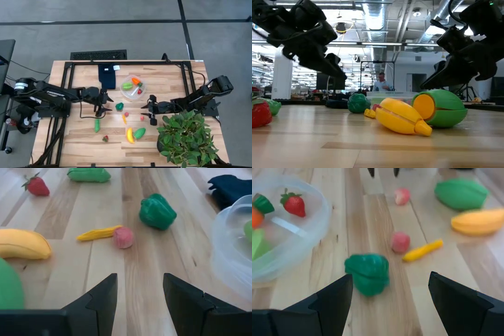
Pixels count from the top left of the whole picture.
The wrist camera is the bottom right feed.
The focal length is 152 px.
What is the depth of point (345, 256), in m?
0.219
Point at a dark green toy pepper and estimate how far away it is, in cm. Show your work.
Pixel: (366, 273)
Opposite edges: (366, 254), (367, 296)
Size in the image = √((367 − 366)² + (296 − 254)²) = 42 px
Actual size ≈ 4.8 cm
Distance from the camera = focal length × actual size / size in the image = 152 × 4.8 / 42 = 17.4 cm
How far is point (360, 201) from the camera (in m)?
0.289
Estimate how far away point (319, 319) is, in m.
0.059
